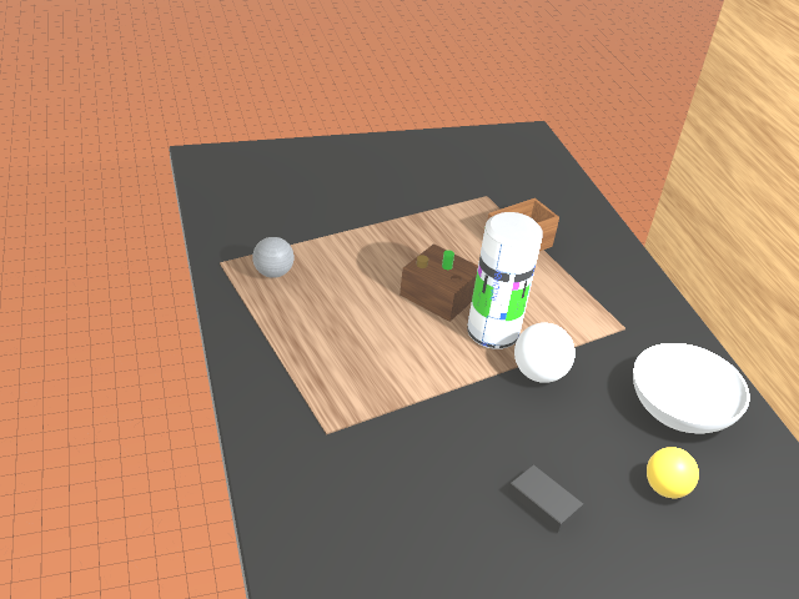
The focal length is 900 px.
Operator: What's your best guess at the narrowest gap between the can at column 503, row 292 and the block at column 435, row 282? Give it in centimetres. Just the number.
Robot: 1.6
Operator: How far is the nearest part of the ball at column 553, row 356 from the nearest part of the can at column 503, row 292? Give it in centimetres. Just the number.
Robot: 1.3
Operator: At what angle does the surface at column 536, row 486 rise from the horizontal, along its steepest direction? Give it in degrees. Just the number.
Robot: 0
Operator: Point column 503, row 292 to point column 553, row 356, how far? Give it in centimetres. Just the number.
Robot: 7.5
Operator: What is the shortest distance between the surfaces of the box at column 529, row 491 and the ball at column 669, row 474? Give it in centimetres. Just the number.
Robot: 6.5
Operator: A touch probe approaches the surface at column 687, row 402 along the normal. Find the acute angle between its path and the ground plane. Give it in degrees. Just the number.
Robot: 90
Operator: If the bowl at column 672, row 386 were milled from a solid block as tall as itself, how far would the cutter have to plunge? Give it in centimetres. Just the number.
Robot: 3.3
